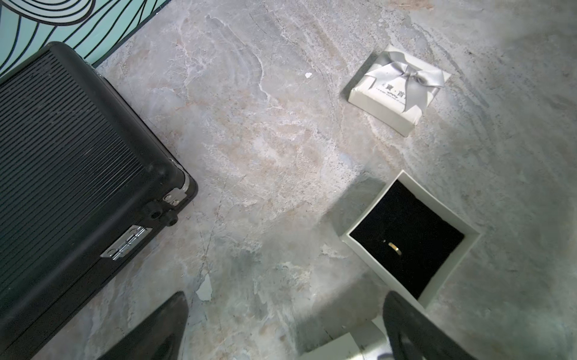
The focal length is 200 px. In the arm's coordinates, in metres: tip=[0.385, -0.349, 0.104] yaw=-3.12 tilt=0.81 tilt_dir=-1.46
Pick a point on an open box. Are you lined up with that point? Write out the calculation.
Open box: at (406, 237)
Going straight down, the gripper lands at: (294, 278)
Gap right in the image ≈ 0.095 m
Gap up in the image ≈ 0.032 m
Image right, in the arm's axes = (cos(yaw), sin(yaw)) = (cos(-3.12), sin(-3.12)) = (-1.000, -0.022)
Image up, in the arm's axes = (-sin(yaw), cos(yaw)) = (0.022, -1.000)
Move = gap right × image right + gap up × image up = 0.095 × (-1.000, -0.022) + 0.032 × (0.022, -1.000) = (-0.094, -0.034) m
Goal = tip + move = (0.385, -0.349) + (-0.094, -0.034) = (0.291, -0.383) m
Length of the move = √((-0.094)² + (-0.034)²) = 0.100 m
Lined up (within 0.02 m)? 0.100 ≥ 0.02, so no
